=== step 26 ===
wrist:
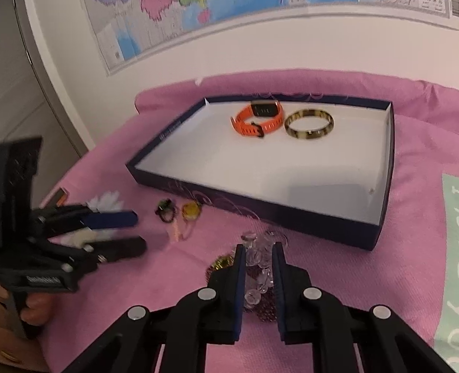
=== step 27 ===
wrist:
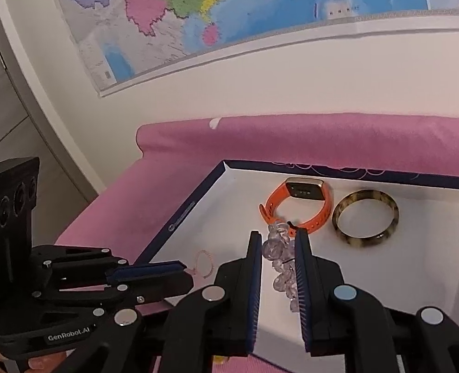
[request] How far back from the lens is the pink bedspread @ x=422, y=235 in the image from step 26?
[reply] 12.4 centimetres.
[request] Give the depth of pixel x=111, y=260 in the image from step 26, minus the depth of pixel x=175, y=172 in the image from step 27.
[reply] -33.2 centimetres.
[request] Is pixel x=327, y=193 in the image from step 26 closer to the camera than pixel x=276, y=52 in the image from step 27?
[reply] Yes.
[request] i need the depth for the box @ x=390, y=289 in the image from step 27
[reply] 17.9 centimetres.
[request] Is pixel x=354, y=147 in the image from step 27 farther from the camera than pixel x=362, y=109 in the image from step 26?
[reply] Yes.
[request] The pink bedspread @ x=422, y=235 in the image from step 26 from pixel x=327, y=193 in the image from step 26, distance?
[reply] 9.1 centimetres.
